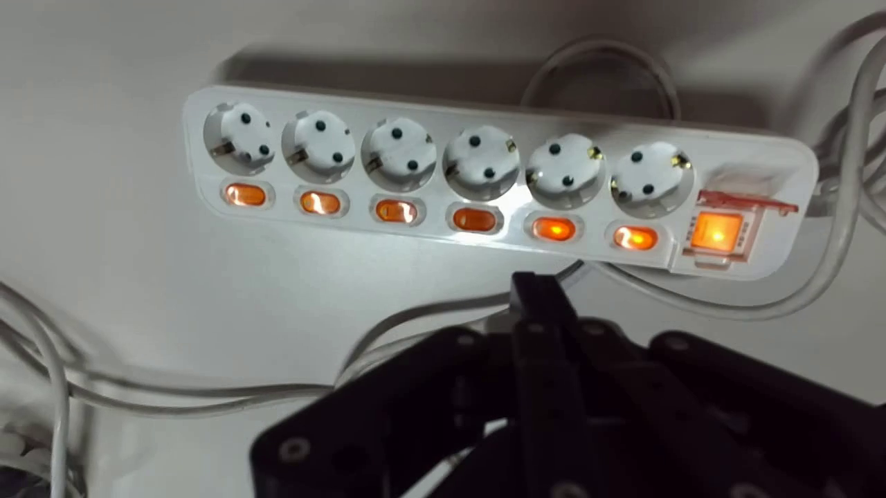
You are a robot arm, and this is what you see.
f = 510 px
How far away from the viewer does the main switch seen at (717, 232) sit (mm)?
260 mm.
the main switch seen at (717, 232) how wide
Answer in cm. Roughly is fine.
2 cm.
